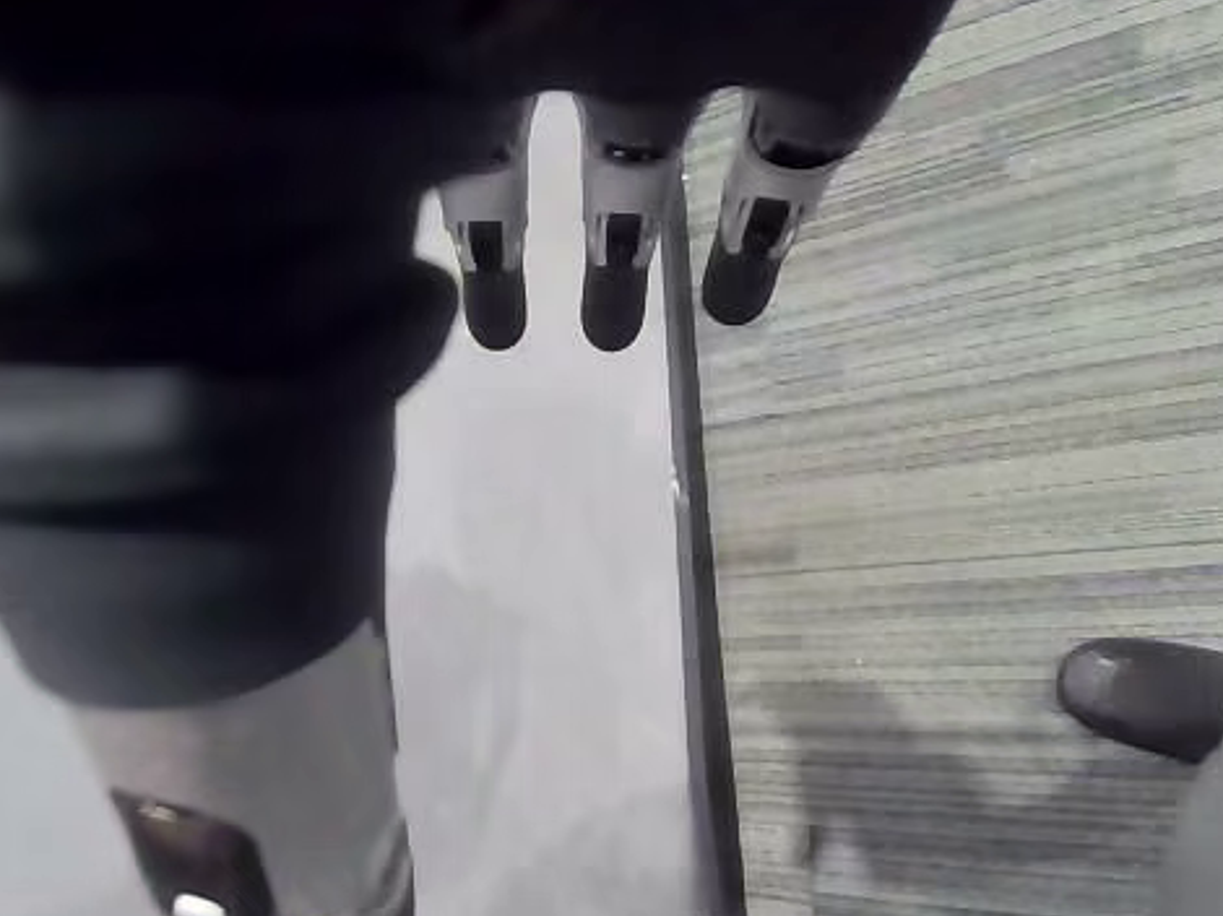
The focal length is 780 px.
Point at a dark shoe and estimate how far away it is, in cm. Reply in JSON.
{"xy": [1161, 698], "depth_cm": 47.2}
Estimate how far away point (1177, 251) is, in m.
0.52
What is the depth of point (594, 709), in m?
0.47
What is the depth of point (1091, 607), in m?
0.51
